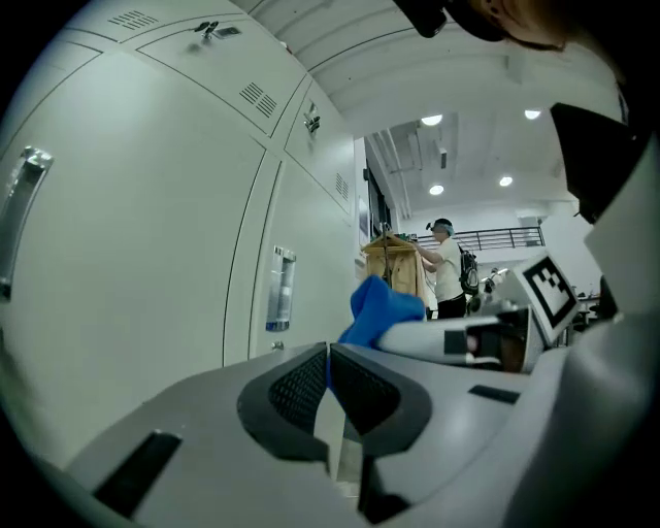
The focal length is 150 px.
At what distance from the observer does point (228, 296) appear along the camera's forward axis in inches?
5.88

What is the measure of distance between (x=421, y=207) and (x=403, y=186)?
139.4 centimetres

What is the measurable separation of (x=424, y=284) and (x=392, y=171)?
4896 mm

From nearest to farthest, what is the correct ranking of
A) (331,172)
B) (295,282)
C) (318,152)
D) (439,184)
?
(295,282) → (318,152) → (331,172) → (439,184)

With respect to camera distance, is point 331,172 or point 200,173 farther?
point 331,172

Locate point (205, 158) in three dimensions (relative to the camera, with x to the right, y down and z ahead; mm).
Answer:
(-138, -120, 126)

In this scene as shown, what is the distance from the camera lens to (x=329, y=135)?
0.387 m

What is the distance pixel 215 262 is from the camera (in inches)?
5.51

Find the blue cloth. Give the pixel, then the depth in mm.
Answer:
[382, 307], 122 mm

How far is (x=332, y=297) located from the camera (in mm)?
332

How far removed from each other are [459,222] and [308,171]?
684.2 cm

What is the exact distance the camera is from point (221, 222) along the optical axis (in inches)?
5.77

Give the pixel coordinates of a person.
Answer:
(446, 264)

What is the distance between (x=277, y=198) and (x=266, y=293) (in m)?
0.141

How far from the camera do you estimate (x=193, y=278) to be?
0.392 feet

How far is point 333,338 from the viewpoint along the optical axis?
0.324 m

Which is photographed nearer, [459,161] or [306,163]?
[306,163]

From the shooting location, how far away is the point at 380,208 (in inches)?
197.96

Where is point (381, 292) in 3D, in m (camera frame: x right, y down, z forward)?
(0.045, 0.024, 0.131)
